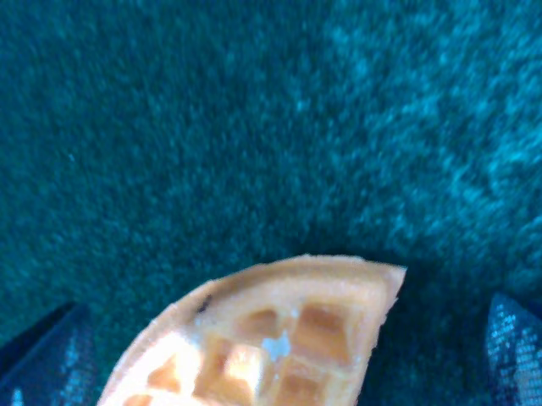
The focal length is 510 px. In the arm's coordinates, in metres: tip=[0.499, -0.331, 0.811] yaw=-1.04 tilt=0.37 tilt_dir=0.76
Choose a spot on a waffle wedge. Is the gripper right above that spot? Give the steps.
Waffle wedge: at (263, 347)
Spot straight below the gripper: (286, 302)
Error right in the image ≈ -0.007 m
Error up in the image ≈ -0.013 m
Image right, in the arm's axes = (cos(yaw), sin(yaw)) = (cos(-1.04), sin(-1.04)) = (0.506, -0.862)
Image up, in the arm's axes = (-sin(yaw), cos(yaw)) = (0.862, 0.506)
Move = error right · image right + error up · image up = -0.007 · (0.506, -0.862) + (-0.013) · (0.862, 0.506) = (-0.015, -0.001) m
Goal = tip + move = (0.499, -0.331) + (-0.015, -0.001) = (0.484, -0.332) m
Length of the move = √((-0.015)² + (-0.001)²) = 0.015 m
Lined up (within 0.02 m)? 0.015 < 0.02, so yes
